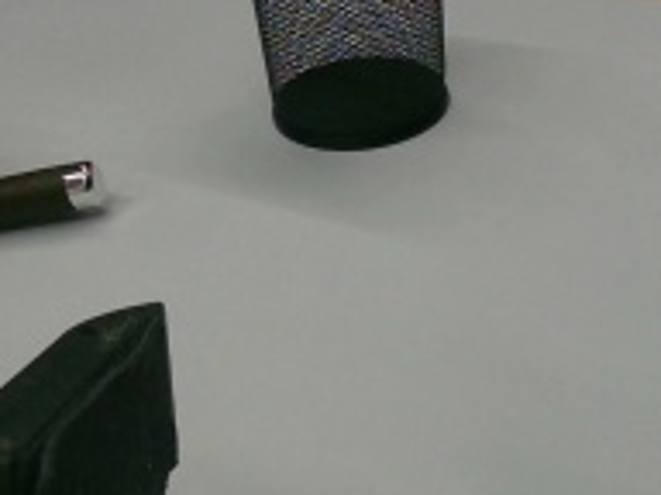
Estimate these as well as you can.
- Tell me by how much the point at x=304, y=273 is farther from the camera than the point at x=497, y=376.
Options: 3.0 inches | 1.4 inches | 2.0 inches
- 2.0 inches
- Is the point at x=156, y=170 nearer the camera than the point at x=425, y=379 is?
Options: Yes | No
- No
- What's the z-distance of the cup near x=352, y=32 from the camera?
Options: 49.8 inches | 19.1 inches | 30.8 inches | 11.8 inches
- 11.8 inches
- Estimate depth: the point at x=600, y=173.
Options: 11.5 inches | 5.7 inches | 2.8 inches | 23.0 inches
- 11.5 inches
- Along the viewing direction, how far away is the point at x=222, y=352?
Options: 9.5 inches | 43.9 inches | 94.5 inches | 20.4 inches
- 9.5 inches
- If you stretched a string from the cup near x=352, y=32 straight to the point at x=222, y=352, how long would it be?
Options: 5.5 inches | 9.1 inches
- 5.5 inches
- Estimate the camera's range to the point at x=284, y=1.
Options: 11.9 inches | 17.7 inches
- 11.9 inches
